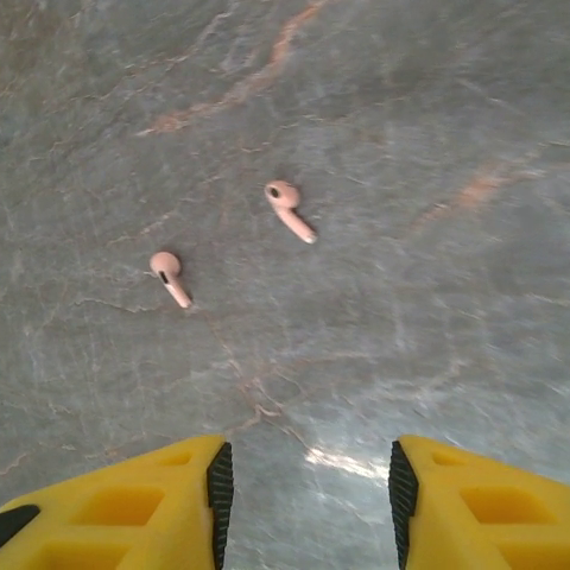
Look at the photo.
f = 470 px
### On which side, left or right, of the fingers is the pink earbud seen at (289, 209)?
left

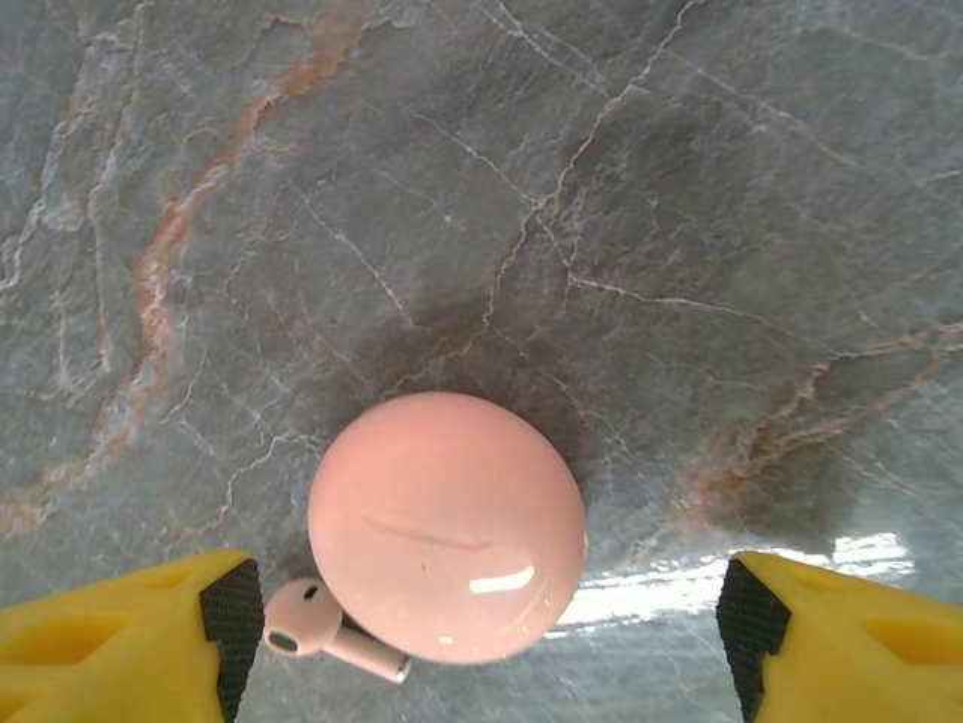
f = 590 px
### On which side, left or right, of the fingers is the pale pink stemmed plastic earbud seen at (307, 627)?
left

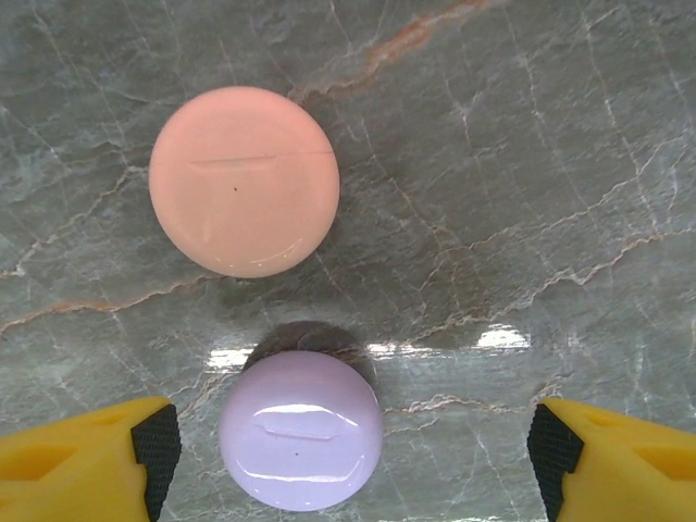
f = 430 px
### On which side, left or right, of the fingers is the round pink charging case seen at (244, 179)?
left

